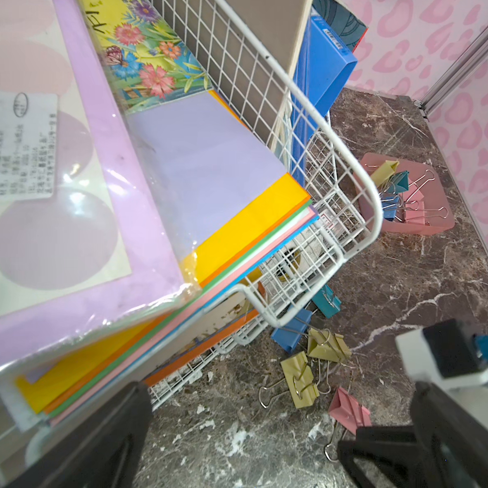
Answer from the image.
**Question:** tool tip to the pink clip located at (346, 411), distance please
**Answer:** 28.4 cm.

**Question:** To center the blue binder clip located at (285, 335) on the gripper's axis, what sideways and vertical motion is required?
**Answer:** 0.6 cm right, 16.2 cm down.

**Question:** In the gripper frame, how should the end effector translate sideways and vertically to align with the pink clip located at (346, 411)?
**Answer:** 7.8 cm right, 23.1 cm down.

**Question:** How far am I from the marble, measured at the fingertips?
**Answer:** 43.8 cm.

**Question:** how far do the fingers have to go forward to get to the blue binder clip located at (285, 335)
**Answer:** 18.9 cm.

